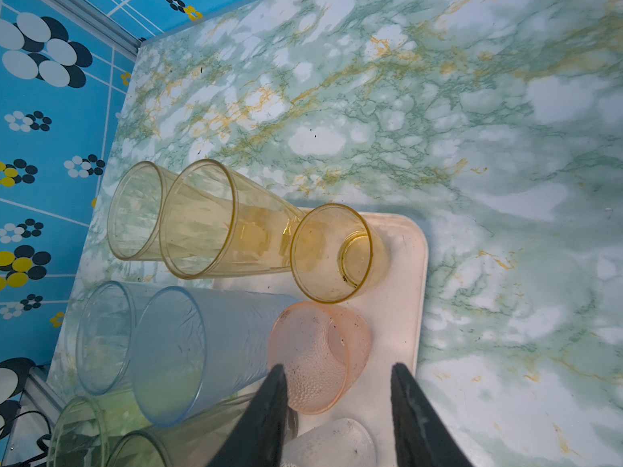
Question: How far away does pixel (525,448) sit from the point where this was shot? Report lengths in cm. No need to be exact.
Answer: Maybe 19 cm.

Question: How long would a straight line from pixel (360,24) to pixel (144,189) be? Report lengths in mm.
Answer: My estimate is 308 mm.

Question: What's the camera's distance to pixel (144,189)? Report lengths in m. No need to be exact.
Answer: 0.27 m or so.

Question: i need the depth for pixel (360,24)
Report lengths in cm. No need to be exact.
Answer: Looks like 33 cm.

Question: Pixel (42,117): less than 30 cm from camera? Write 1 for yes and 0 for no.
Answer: 0

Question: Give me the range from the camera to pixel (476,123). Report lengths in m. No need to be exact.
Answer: 0.24 m.

